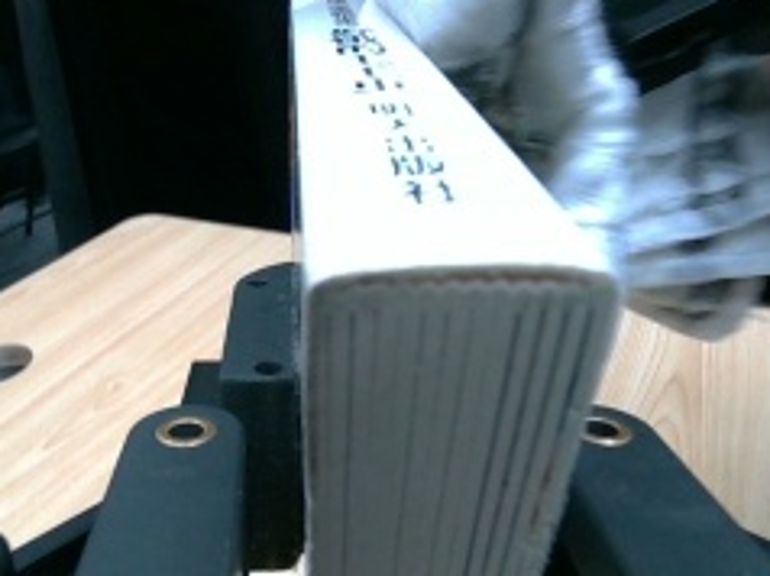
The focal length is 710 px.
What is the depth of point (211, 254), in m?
0.596
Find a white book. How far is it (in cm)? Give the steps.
Location: (457, 279)
Opposite edges: (302, 360), (606, 351)
Size in the image = √((606 - 302)² + (360 - 351)²) = 304 px
Actual size ≈ 2.2 cm
Distance = focal length × actual size / size in the image = 710 × 2.2 / 304 = 5.1 cm
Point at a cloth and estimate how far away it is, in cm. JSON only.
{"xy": [677, 169], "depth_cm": 15.0}
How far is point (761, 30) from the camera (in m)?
0.127
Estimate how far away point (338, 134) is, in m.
0.073
